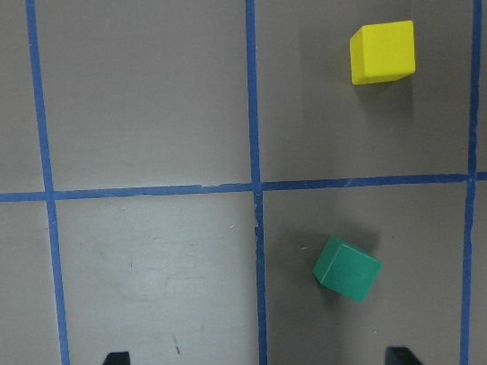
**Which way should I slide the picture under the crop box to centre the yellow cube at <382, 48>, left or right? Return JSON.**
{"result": "left"}

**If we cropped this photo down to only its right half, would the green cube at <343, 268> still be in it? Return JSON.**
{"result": "yes"}

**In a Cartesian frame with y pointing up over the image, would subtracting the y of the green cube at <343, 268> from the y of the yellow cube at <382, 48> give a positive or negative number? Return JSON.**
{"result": "positive"}

